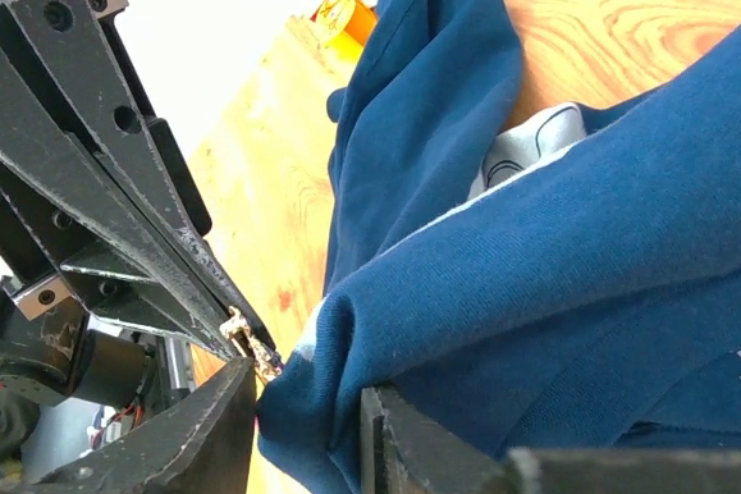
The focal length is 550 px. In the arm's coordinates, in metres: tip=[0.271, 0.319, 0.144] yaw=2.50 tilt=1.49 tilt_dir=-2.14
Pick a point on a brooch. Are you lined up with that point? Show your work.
Brooch: at (248, 343)
Going straight down, the gripper lands at: (533, 469)
Gap right in the picture ≈ -0.012 m
Gap up in the picture ≈ 0.009 m
Picture right, in the arm's axes = (cos(yaw), sin(yaw)) = (cos(2.50), sin(2.50)) = (-0.801, 0.598)
Picture up, in the arm's axes = (-sin(yaw), cos(yaw)) = (-0.598, -0.801)
Move = gap right · picture right + gap up · picture up = -0.012 · (-0.801, 0.598) + 0.009 · (-0.598, -0.801) = (0.004, -0.014) m
Target = tip + move = (0.271, 0.319) + (0.004, -0.014) = (0.275, 0.305) m
Length of the move = √(0.004² + (-0.014)²) = 0.015 m
Lined up (within 0.02 m)? 0.015 < 0.02, so yes
